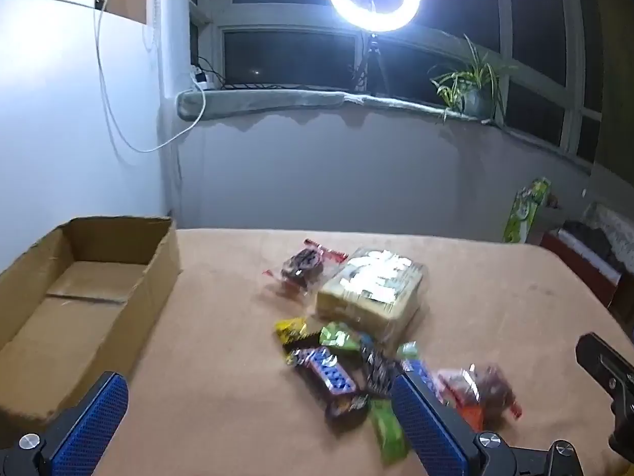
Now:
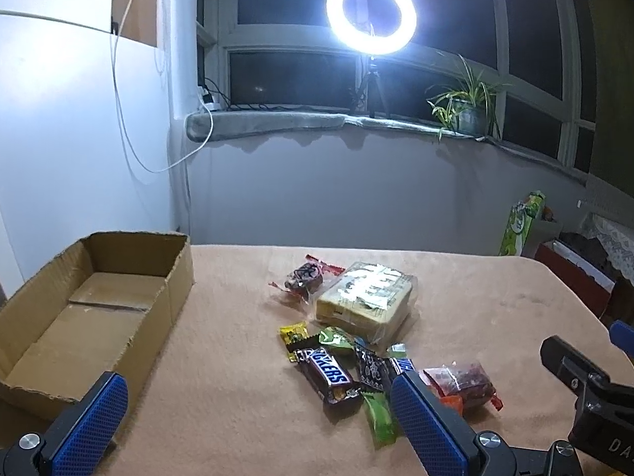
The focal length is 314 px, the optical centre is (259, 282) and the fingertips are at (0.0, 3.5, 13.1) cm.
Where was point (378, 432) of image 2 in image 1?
[387, 448]
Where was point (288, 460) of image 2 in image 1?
out of view
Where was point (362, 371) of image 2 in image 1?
[369, 376]
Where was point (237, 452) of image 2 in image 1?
[227, 470]
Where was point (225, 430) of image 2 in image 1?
[212, 445]
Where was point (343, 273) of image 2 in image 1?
[346, 261]
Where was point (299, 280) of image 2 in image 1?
[297, 268]
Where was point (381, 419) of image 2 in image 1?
[390, 432]
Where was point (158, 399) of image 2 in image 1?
[137, 408]
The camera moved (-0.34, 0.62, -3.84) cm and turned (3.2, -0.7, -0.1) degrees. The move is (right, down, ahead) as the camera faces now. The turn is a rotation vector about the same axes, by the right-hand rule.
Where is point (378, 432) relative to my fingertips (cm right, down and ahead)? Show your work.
Same point in image 1: (387, 448)
Lens distortion: too large to triangulate
Depth ≈ 20.5 cm
Right of the camera ≈ 8.9 cm
Down from the camera ≈ 11.3 cm
Offset = (right, down, depth) − fingertips = (8.9, 11.3, 20.5) − (0.0, 3.5, 13.1) = (8.9, 7.8, 7.4) cm
Between the fingers? no
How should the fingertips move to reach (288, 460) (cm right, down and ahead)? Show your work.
Same point in image 1: out of view, so can't triangulate
Depth ≈ 20.1 cm
Right of the camera ≈ 2.0 cm
Down from the camera ≈ 12.9 cm
Offset = (right, down, depth) − fingertips = (2.0, 12.9, 20.1) − (0.0, 3.5, 13.1) = (2.0, 9.4, 7.0) cm
Between the fingers? no
